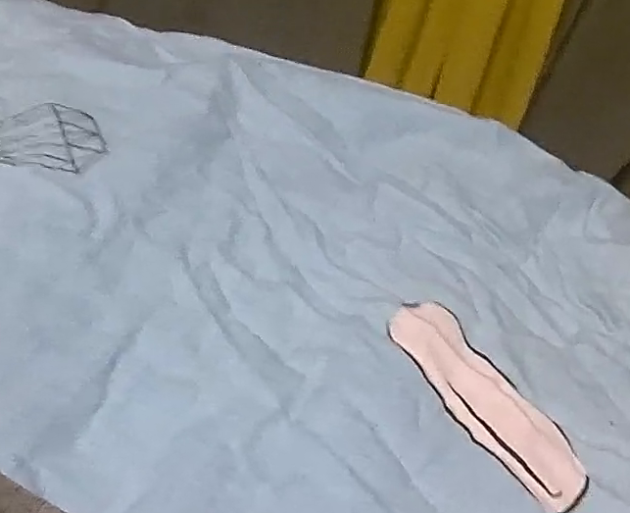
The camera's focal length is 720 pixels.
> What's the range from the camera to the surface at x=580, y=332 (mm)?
Roughly 282 mm.
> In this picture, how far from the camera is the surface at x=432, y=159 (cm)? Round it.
35 cm, roughly.
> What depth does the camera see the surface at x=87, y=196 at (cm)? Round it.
Roughly 25 cm from the viewpoint.
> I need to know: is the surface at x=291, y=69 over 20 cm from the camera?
yes
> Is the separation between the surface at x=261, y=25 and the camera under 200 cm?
yes
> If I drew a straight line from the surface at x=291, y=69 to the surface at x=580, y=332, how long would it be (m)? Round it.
Straight line: 0.19 m.
